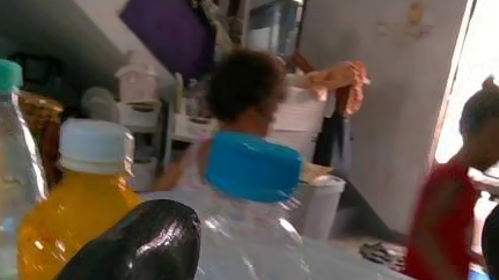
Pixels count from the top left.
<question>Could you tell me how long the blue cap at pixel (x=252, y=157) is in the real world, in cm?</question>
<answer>2.8 cm</answer>
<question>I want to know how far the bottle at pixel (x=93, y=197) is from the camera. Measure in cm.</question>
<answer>19.0 cm</answer>
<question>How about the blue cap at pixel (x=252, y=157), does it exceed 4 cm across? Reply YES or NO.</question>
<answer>NO</answer>
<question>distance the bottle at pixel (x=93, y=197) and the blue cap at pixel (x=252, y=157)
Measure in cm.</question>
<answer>8.6 cm</answer>
